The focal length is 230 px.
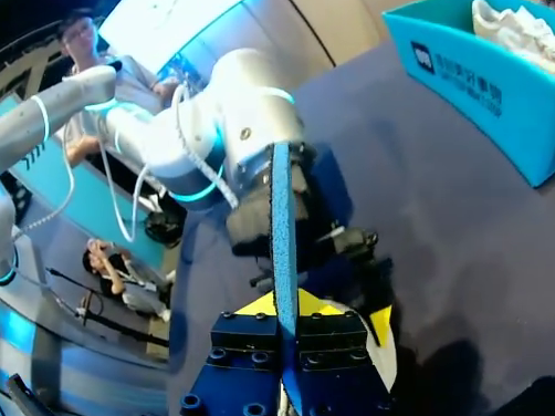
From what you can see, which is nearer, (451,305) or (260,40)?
(451,305)

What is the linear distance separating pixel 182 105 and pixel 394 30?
15.30 inches

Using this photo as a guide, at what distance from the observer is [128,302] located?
4.816 feet

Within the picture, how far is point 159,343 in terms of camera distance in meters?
1.001

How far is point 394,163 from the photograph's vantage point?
298 mm

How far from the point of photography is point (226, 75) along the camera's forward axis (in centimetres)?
25.6

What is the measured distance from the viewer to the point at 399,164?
291mm

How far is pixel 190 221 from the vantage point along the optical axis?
22.84 inches

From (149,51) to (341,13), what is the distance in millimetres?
1407

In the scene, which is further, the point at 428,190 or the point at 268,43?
the point at 268,43

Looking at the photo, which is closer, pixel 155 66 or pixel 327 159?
pixel 327 159

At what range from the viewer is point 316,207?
19.3cm

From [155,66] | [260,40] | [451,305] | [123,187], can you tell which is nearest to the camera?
[451,305]

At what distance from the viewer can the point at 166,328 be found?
1.651 metres

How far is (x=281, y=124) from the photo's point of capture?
0.226m

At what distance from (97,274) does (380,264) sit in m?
2.157

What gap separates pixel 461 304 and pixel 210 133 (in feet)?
1.108

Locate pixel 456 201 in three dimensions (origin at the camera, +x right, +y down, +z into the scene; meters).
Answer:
(0.206, -0.006, 0.212)

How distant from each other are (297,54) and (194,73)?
908 millimetres

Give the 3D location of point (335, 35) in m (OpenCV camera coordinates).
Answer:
(0.414, -1.280, 1.351)

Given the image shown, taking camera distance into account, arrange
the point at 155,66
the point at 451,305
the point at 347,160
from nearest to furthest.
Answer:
the point at 451,305 < the point at 347,160 < the point at 155,66

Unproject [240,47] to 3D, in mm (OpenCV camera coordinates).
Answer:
(-296, -1205, 1437)

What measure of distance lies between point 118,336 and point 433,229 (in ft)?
7.682
